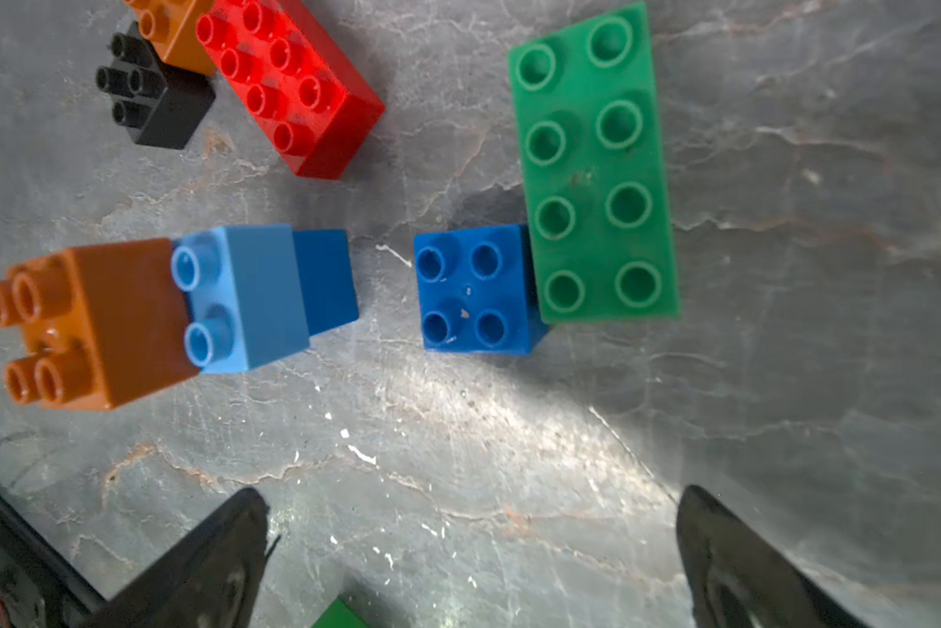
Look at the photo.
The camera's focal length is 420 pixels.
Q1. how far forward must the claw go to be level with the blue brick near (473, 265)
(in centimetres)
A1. 3.4 centimetres

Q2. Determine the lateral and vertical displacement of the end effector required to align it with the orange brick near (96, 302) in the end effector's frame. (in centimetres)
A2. left by 7.7 centimetres, up by 4.4 centimetres

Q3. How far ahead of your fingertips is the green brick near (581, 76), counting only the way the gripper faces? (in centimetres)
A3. 3.9 centimetres

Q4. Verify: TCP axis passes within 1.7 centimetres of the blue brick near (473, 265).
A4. no

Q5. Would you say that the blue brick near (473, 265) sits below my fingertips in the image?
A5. no

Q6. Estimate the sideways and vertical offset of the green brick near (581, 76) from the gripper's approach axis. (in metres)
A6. right by 0.024 metres, up by 0.082 metres

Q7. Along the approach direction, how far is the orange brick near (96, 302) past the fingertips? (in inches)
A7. 0.4 inches

